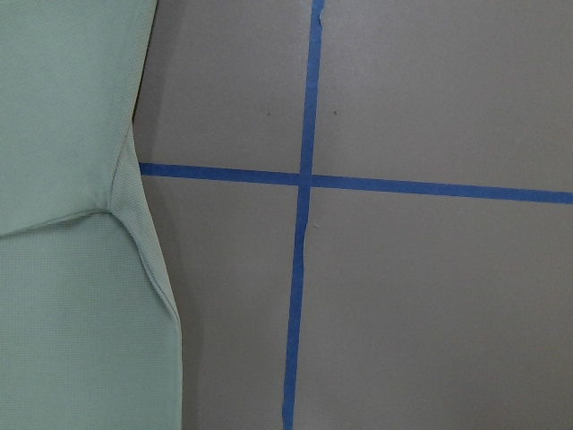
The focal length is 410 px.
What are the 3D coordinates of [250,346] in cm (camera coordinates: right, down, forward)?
(-3.1, 10.9, 34.1)

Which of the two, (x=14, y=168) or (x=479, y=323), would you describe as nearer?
(x=14, y=168)

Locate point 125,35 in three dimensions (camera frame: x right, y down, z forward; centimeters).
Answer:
(-13.0, -14.3, 33.2)

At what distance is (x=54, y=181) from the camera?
32.8cm

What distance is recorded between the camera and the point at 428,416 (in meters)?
0.349

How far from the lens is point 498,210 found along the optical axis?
35.0cm

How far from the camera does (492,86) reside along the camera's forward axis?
0.349m

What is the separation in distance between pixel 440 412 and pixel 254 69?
326 mm

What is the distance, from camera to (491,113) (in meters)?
0.349

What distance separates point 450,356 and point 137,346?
0.260 meters

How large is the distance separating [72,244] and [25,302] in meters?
0.059

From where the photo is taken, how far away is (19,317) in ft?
1.080

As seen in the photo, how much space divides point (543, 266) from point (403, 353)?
0.141 metres

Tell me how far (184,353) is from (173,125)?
18.6 cm

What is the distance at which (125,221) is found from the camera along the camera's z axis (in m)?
0.323

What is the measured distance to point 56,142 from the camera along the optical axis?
330 mm

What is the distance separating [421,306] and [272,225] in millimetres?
142

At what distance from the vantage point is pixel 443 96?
347 mm

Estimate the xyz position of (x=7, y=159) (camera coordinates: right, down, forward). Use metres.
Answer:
(-0.223, -0.043, 0.329)
